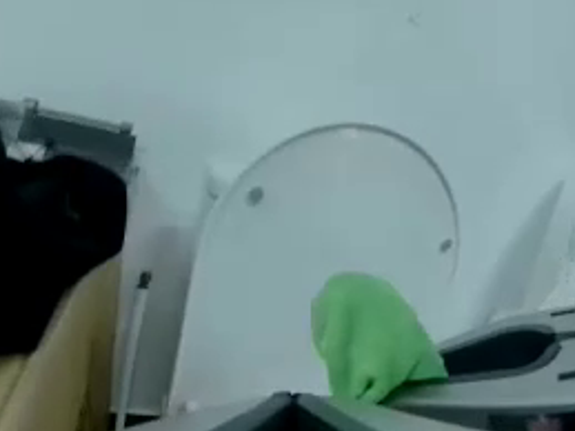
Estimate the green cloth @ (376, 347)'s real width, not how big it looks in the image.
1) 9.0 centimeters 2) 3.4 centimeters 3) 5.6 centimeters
3) 5.6 centimeters
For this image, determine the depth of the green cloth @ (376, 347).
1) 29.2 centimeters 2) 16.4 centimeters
2) 16.4 centimeters
